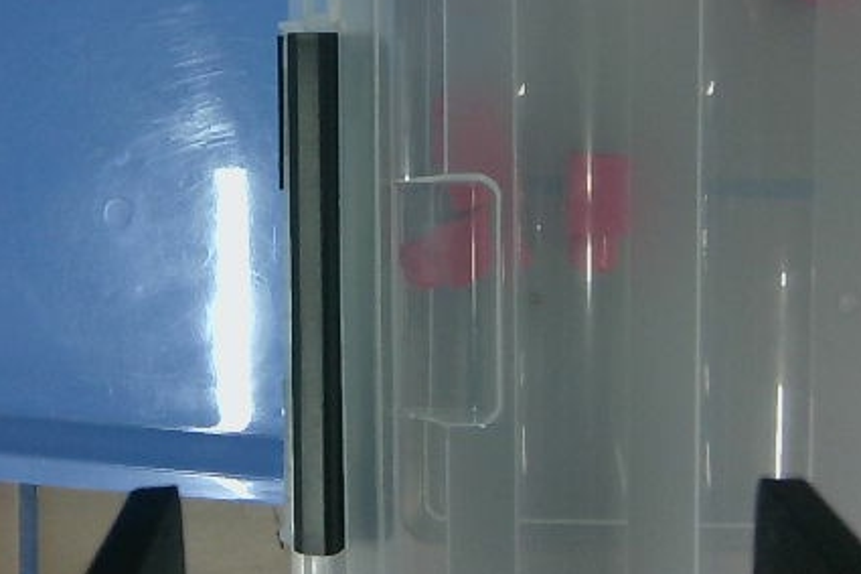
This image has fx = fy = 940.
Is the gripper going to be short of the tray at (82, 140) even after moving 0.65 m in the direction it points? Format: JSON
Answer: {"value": false}
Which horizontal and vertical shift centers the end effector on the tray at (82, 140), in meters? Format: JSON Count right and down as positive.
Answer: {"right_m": -0.176, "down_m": -0.033}
